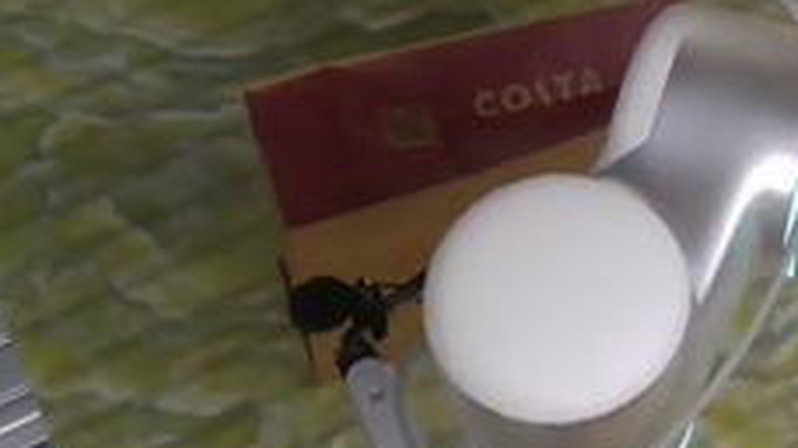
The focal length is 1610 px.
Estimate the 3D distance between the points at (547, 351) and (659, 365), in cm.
4.9
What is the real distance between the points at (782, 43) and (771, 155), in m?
0.05
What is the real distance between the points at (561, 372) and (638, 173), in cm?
7.4
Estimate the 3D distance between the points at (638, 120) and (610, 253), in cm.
8.6
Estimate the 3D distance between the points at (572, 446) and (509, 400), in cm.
4.7
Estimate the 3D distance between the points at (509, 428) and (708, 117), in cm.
13.8
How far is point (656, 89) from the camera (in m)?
0.61
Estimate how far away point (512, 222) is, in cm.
53.8
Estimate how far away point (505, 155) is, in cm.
55.4
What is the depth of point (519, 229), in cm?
53.7
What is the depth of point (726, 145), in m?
0.60
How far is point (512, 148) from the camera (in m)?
0.56
